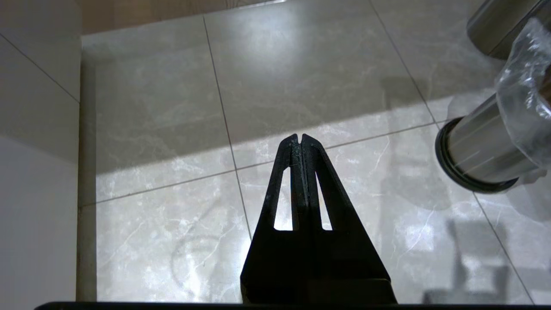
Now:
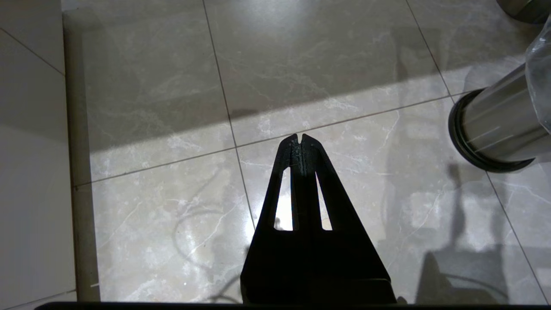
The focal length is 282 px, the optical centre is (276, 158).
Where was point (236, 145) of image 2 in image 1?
[237, 168]
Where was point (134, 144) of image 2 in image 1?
[139, 166]
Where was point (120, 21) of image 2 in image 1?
[131, 56]
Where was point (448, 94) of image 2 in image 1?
[434, 121]
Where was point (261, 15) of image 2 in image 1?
[260, 51]
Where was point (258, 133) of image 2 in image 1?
[257, 156]
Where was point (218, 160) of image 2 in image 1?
[218, 182]
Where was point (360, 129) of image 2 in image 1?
[352, 153]
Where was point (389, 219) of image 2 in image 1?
[384, 238]
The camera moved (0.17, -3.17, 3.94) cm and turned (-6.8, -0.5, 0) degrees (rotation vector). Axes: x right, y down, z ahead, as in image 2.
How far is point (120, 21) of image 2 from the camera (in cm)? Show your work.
Same point in image 1: (131, 56)
Lens distortion: small
Corrected for the turn = (131, 56) rotated by (6.8, 0.5, 0) degrees = (127, 17)
Disparity in x = 127 - 120 = 7 px, too small to triangulate
Depth ~ 86.3 cm
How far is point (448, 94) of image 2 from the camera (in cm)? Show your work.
Same point in image 1: (434, 121)
Lens distortion: small
Corrected for the turn = (434, 121) rotated by (6.8, 0.5, 0) degrees = (441, 86)
Disparity in y = 86 - 94 = -8 px, too small to triangulate
Depth ~ 79.0 cm
